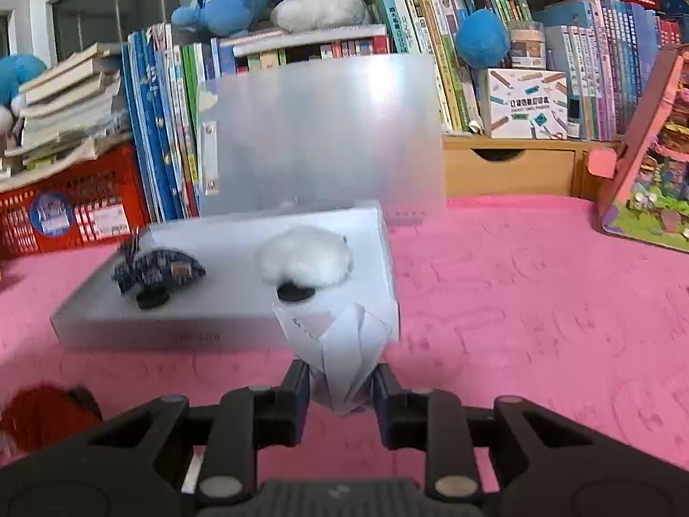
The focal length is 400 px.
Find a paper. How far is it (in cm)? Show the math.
Pixel: (349, 349)
Edge pixels: (307, 362), (376, 317)
Size in the image = sqrt((376 - 307)^2 + (362 - 317)^2) = 82 px
Actual size ≈ 2.7 cm
Distance = focal length * actual size / size in the image = 400 * 2.7 / 82 = 13.2 cm
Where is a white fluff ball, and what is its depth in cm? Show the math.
Pixel: (306, 256)
Edge pixels: (259, 253), (352, 259)
Size in the image = sqrt((352 - 259)^2 + (259 - 253)^2) = 93 px
Actual size ≈ 8.4 cm
Distance = focal length * actual size / size in the image = 400 * 8.4 / 93 = 36.1 cm
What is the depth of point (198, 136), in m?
0.491
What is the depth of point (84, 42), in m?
0.683
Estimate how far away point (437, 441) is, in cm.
7.2
